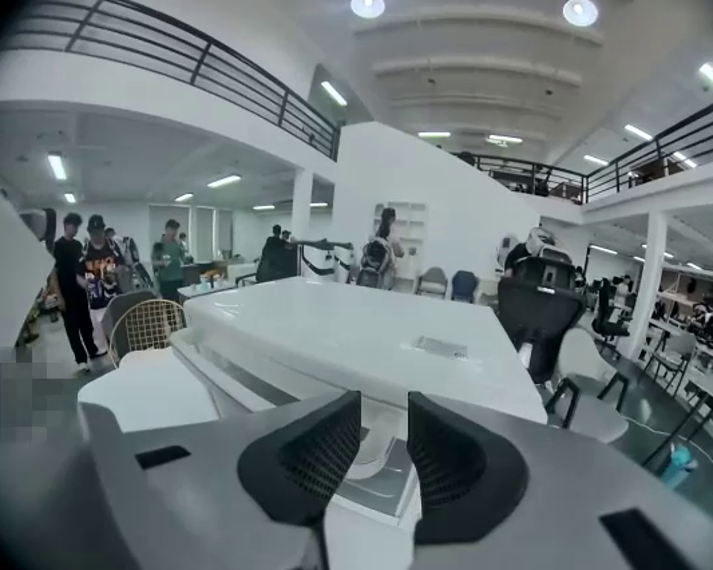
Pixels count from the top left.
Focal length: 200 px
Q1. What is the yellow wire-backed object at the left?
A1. A chair

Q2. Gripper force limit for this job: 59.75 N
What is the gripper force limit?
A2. 59.75 N

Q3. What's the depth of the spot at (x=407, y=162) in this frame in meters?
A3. About 3.32 m

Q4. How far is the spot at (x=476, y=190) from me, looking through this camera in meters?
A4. About 3.00 m

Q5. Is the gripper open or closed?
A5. Open

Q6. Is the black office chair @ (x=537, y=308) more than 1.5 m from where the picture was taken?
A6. Nope

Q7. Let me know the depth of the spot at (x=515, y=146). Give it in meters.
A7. About 5.26 m

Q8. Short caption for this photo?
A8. Gripper view of a busy open-plan workspace

